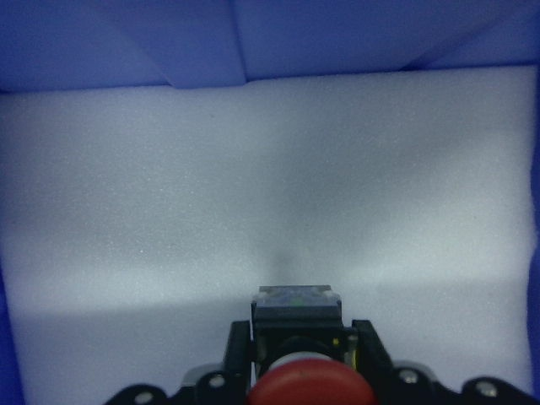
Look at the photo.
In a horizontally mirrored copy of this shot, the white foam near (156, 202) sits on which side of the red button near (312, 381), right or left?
right
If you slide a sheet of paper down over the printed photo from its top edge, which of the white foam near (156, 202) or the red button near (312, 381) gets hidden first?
the white foam
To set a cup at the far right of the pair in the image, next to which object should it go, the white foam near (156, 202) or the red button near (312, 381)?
the red button
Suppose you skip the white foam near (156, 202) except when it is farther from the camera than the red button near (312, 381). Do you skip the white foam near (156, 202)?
no
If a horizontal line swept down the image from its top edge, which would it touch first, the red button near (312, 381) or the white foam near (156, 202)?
the white foam
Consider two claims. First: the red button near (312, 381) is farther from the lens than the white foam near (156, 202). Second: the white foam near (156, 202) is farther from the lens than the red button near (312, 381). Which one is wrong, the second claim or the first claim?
the first claim
